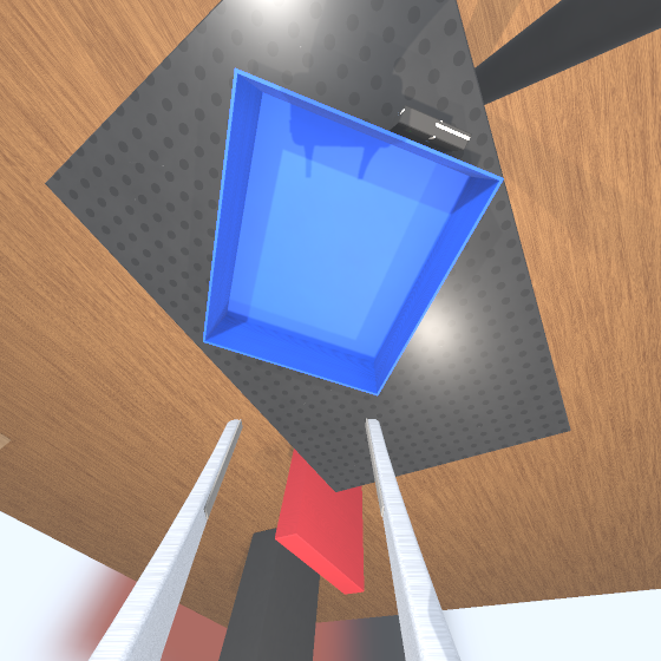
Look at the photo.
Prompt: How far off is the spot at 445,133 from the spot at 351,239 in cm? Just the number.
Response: 17

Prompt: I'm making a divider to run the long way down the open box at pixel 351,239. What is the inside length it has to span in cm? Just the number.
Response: 31

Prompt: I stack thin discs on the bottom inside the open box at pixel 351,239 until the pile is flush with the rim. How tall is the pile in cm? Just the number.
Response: 8

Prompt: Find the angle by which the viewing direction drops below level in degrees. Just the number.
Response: 59

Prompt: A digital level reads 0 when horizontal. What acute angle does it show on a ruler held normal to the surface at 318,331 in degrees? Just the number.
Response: 90

